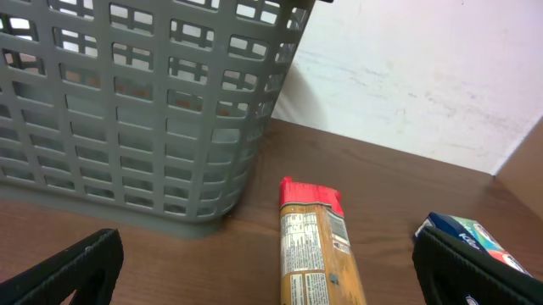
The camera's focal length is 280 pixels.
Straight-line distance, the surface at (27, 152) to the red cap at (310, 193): 29.5 centimeters.
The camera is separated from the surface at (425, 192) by 50.6 centimeters.
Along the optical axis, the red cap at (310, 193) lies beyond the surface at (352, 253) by 5.9 centimeters.
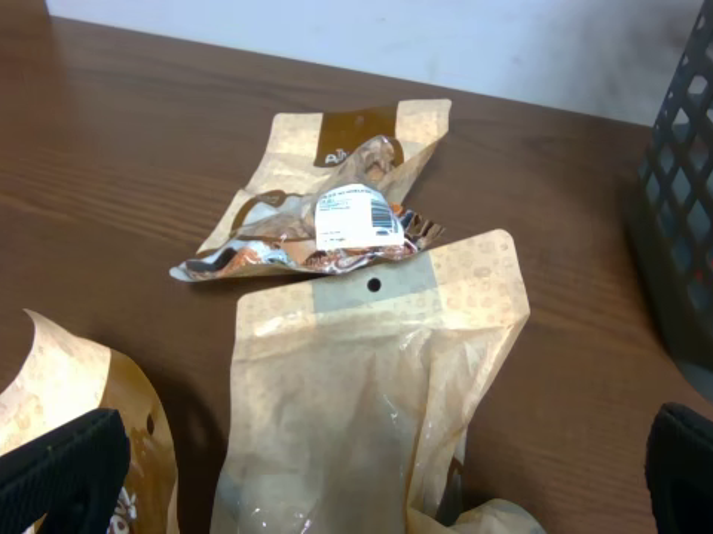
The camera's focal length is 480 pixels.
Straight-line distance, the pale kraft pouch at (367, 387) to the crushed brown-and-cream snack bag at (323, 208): 12.1 centimeters.
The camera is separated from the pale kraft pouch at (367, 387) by 20.0 centimeters.
